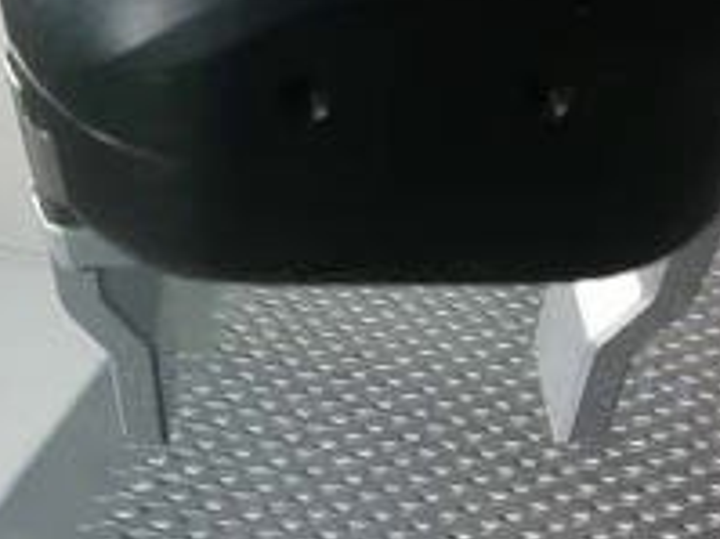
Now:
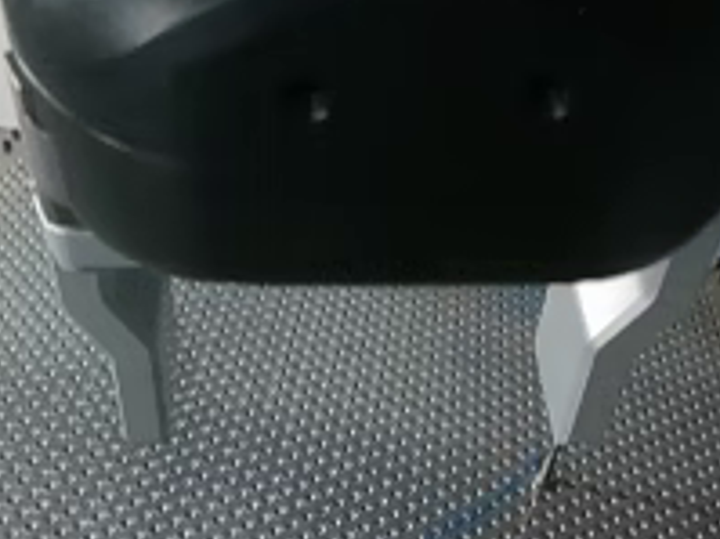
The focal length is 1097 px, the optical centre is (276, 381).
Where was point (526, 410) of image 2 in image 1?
out of view
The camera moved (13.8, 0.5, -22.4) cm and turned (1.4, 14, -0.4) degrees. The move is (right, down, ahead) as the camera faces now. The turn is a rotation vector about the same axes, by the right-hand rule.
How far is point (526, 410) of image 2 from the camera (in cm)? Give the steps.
In image 1: out of view, so can't triangulate
Depth by eye ~ 89.3 cm
